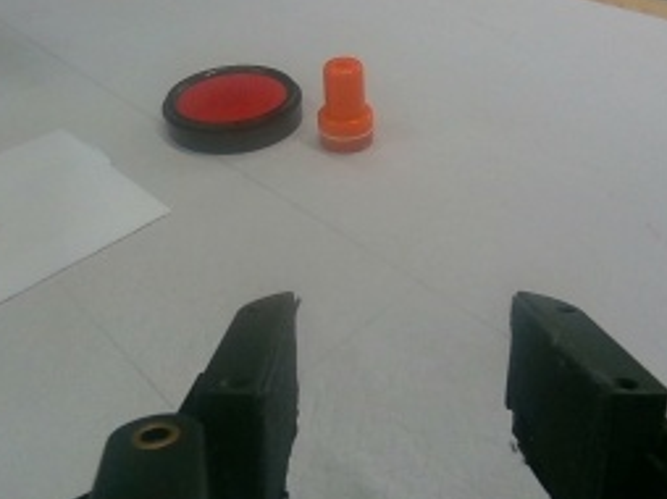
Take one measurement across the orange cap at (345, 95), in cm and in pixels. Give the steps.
True size ≈ 3.9 cm
Endpoints: (345, 59), (345, 151)
Size in the image = 151 - 59 = 92 px
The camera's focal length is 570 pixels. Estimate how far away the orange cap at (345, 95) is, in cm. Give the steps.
Distance from the camera = focal length · true size / size in the image = 570 · 3.9 / 92 = 24.2 cm
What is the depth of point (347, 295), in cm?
20.1
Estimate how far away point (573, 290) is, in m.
0.199
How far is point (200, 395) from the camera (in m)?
0.073
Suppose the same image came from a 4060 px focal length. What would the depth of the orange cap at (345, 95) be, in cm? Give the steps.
Distance from the camera = focal length · true size / size in the image = 4060 · 3.9 / 92 = 172.1 cm
